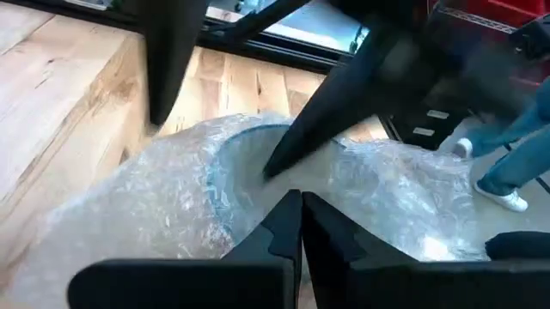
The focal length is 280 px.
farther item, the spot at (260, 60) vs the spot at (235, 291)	the spot at (260, 60)
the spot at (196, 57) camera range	32.2cm
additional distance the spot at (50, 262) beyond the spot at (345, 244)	7.9cm
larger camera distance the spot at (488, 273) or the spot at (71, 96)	the spot at (71, 96)
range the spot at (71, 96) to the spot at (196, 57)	13.7cm
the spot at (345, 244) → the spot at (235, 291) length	3.7cm
